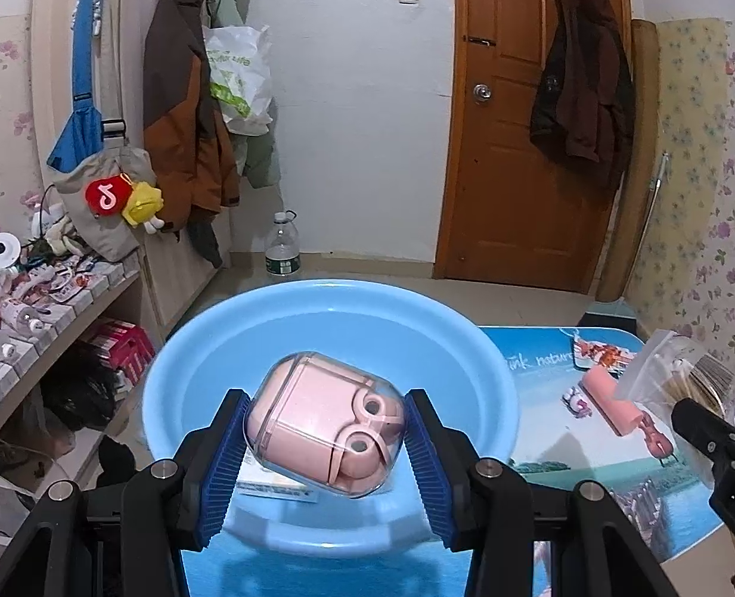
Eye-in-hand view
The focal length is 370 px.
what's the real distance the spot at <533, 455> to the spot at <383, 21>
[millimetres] 1561 mm
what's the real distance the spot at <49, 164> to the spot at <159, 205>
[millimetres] 375 mm
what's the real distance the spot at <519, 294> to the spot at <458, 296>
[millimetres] 337 mm
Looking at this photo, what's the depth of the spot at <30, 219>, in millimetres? 800 mm
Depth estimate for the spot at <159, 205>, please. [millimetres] 799 mm
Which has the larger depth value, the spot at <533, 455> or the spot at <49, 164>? The spot at <49, 164>
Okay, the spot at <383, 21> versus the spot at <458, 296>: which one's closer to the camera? The spot at <383, 21>
